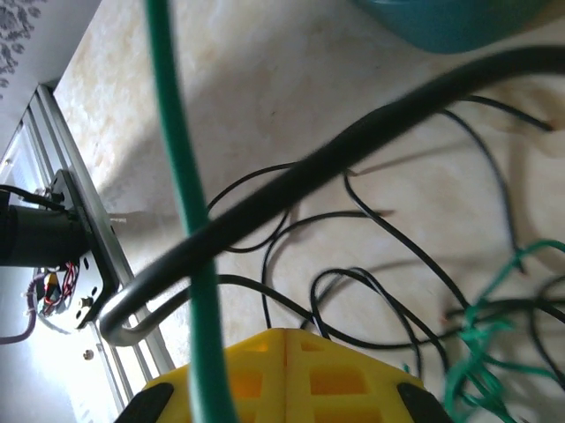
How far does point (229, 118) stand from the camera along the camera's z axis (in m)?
0.281

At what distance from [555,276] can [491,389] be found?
0.057m

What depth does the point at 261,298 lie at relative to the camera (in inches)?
9.21

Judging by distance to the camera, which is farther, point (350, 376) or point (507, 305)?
point (507, 305)

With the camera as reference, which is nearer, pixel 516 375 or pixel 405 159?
pixel 516 375

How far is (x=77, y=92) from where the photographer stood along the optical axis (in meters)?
0.457

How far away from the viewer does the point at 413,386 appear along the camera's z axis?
2.47 inches

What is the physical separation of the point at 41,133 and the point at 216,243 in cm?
57.9

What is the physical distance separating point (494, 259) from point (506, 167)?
0.146 feet

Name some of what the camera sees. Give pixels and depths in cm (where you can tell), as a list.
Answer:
- metal rail (94, 203): 38.9 cm
- taut green cable (182, 176)

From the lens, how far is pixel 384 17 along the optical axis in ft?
0.564

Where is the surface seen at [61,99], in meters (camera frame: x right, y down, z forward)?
(-0.312, -0.164, 0.484)

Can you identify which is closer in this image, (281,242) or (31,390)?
(281,242)

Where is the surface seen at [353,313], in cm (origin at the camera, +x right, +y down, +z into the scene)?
(4.0, 5.6, 19.6)

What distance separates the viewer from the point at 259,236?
24.3cm

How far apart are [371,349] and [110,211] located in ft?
0.969

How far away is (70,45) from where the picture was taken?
535 mm

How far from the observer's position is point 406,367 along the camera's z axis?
0.176 metres
